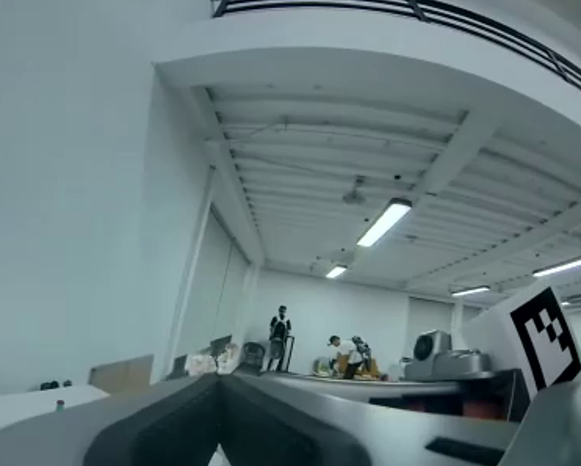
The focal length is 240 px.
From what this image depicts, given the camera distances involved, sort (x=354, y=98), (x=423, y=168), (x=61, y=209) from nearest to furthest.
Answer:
(x=61, y=209) → (x=354, y=98) → (x=423, y=168)

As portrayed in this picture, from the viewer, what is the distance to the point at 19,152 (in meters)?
0.417

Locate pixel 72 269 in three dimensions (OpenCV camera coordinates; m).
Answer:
(-0.857, 0.131, 0.674)

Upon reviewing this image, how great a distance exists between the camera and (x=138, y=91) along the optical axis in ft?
3.236

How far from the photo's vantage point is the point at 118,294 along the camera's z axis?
972 mm

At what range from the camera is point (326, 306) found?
4.961m

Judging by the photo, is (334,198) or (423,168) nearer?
(423,168)

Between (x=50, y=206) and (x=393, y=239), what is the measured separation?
13.033 ft

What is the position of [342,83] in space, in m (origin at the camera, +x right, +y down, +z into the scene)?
(0.313, -0.797, 1.234)

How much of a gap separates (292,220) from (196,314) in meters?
1.969

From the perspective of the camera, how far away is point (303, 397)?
0.074m

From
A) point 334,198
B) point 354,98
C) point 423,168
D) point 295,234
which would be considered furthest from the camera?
point 295,234

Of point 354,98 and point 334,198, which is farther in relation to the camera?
point 334,198

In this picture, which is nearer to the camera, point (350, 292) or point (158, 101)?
point (158, 101)

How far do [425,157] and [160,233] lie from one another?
221.6cm

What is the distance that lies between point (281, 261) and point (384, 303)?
242.4 centimetres

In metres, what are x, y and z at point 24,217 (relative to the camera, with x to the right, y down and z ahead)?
(-0.838, -0.081, 0.454)

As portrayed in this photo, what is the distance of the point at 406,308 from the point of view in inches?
200.31

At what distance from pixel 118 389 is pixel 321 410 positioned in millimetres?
1541

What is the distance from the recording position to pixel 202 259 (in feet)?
8.550

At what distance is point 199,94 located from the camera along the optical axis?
57.61 inches

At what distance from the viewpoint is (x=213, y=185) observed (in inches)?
85.65

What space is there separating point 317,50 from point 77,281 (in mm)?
1538
